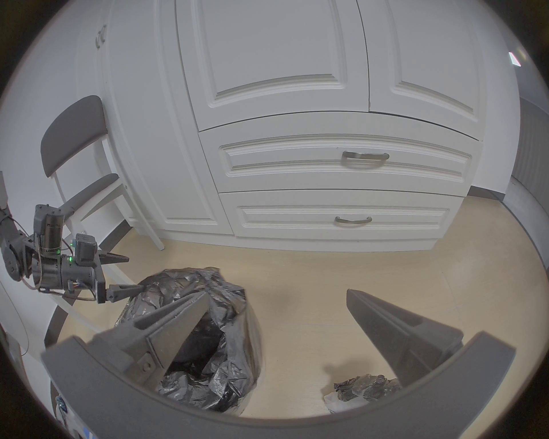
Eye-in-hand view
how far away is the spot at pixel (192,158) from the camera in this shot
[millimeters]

372

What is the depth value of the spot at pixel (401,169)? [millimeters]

281

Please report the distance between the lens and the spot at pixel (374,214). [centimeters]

37.5

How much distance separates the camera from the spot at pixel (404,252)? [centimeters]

44.9

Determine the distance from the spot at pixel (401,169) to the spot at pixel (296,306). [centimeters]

46.1

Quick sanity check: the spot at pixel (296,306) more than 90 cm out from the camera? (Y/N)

N

